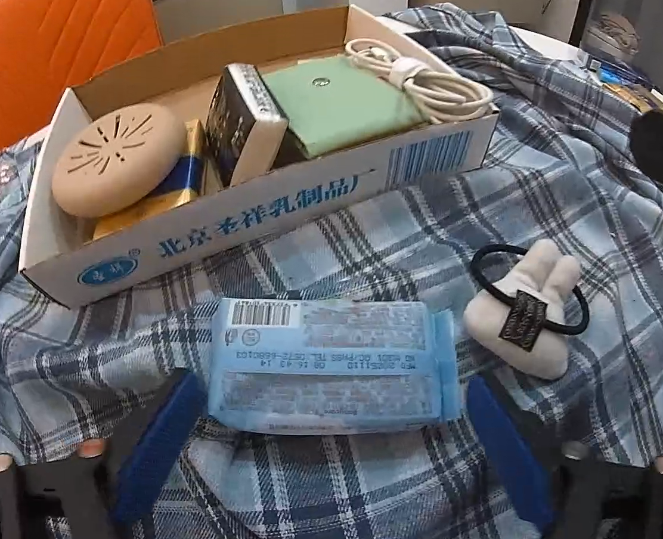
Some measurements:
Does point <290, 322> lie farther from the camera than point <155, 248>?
No

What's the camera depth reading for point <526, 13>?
120.4 centimeters

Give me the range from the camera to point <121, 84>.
22.4 centimeters

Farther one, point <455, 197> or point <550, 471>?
Point <455, 197>

